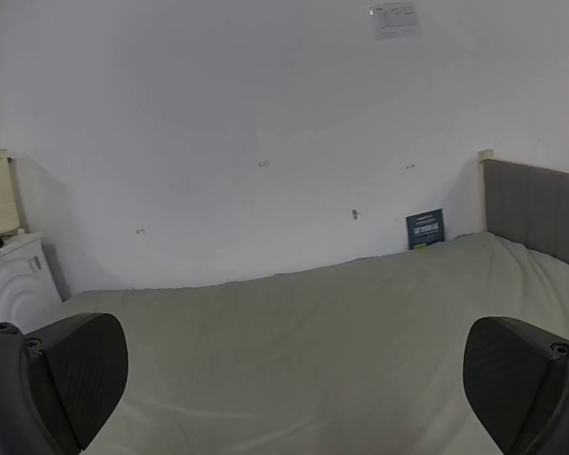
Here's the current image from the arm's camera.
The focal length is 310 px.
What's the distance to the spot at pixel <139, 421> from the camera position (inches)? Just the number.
23.2

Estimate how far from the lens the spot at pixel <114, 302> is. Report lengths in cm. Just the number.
123.3

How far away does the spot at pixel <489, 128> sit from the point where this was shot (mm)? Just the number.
1146

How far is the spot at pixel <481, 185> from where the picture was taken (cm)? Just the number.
117.4

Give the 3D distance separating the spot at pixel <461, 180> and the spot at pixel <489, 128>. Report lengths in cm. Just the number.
27.9

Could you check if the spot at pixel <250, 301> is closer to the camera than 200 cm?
yes

